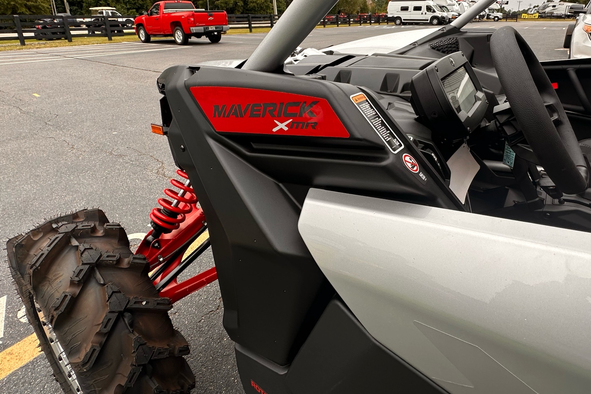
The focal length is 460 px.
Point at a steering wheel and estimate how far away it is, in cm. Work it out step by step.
Location: (535, 110)
Edges: (498, 29), (577, 192)
Apparent span = √((577 - 498)² + (192 - 29)²) = 181 px
Physical span ≈ 35.6 cm
Distance = focal length × physical span / apparent span = 460 × 35.6 / 181 = 90.5 cm
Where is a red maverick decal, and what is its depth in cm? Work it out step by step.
Location: (268, 111)
Edges: (196, 101), (342, 123)
Apparent span = √((342 - 196)² + (123 - 101)²) = 148 px
Physical span ≈ 29.2 cm
Distance = focal length × physical span / apparent span = 460 × 29.2 / 148 = 90.8 cm
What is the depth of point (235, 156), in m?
0.94
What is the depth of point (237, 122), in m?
0.92
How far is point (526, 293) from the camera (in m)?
0.82
